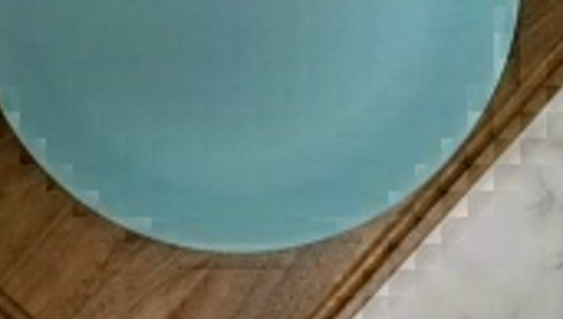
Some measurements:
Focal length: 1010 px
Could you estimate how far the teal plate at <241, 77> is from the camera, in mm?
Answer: 481
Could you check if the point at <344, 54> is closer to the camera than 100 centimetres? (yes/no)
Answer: Yes.
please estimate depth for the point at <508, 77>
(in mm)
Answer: 493
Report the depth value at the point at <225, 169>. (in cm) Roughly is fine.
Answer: 48
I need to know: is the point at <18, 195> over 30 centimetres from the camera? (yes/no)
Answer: Yes.
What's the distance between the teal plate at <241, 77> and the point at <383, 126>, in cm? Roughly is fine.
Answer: 7
